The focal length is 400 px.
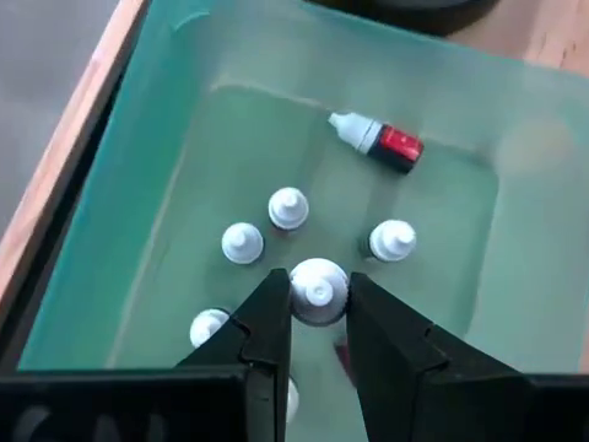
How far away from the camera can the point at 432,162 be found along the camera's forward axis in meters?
0.214

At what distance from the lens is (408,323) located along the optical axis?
2.95 inches

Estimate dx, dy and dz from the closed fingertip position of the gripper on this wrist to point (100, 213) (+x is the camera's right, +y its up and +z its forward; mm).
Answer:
(-89, 23, 53)

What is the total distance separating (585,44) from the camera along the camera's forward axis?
22.8cm

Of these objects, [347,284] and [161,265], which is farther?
[161,265]

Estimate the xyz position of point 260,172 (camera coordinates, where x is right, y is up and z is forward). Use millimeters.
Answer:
(-18, 25, 209)

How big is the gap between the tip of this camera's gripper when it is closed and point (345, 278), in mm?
11

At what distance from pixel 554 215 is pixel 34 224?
26.7cm

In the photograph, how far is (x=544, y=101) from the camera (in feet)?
0.541

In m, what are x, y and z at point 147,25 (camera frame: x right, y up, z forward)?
(-0.061, 0.081, 0.164)

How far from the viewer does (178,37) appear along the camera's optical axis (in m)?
0.176

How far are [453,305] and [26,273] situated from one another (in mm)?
209

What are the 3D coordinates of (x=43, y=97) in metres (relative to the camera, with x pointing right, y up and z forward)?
(-0.137, 0.067, 0.214)

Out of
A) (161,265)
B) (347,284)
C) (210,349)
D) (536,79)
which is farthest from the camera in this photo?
(161,265)

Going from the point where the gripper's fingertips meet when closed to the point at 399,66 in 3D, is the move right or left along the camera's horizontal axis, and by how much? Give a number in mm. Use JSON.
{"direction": "right", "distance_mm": 41}

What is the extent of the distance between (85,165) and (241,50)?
101 millimetres

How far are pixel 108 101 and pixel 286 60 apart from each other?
0.095 metres

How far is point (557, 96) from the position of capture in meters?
0.160

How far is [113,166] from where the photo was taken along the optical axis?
0.161 metres

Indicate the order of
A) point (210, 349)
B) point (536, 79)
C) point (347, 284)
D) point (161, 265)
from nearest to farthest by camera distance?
point (210, 349)
point (347, 284)
point (536, 79)
point (161, 265)

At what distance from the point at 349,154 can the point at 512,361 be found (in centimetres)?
13.4

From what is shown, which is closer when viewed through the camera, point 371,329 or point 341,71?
point 371,329

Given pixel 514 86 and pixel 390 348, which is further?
pixel 514 86

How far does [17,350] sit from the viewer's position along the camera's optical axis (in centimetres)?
18.3

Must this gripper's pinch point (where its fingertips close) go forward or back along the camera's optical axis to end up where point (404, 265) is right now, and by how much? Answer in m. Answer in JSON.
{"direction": "forward", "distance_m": 0.095}

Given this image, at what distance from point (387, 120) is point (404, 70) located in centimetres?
2.8

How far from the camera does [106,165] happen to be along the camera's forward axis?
0.509 feet
